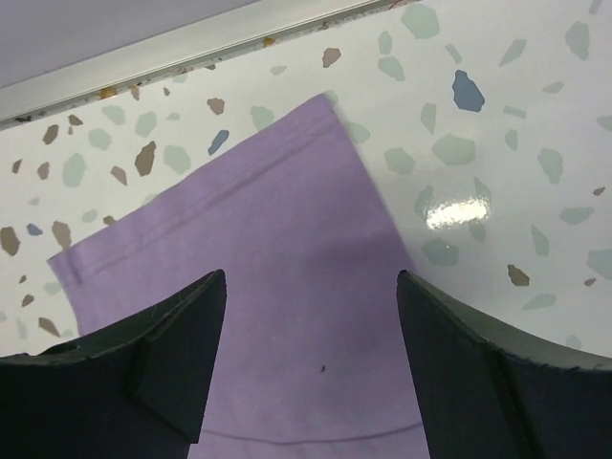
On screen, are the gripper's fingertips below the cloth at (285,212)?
Yes.

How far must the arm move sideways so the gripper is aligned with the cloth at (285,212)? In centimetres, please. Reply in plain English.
It's 1.4 centimetres left.

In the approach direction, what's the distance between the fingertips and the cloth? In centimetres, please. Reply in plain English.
The cloth: 5.6 centimetres.

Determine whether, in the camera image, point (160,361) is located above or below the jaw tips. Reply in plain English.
Point (160,361) appears below the jaw tips in the camera image.

